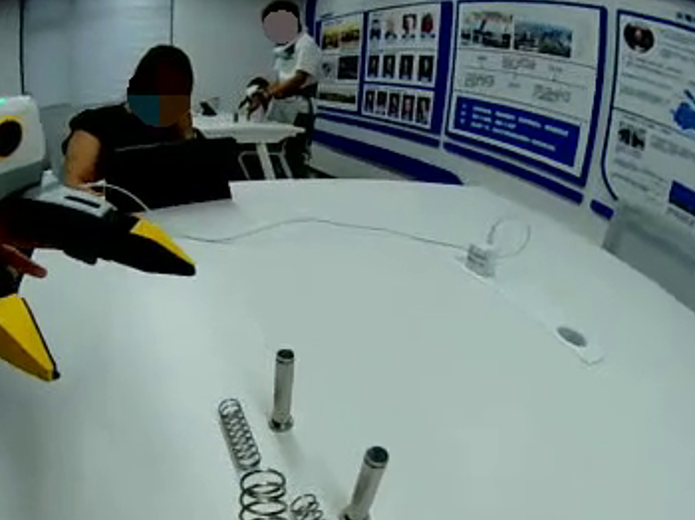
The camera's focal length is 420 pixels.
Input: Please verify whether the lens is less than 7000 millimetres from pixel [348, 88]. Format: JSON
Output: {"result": true}
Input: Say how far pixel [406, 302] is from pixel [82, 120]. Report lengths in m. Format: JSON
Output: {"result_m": 1.112}
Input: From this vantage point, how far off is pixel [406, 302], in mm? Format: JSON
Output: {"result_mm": 457}
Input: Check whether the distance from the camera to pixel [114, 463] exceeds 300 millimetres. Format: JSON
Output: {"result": false}
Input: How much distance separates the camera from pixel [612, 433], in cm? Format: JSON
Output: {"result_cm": 30.3}
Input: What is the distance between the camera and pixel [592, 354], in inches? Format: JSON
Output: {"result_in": 16.8}
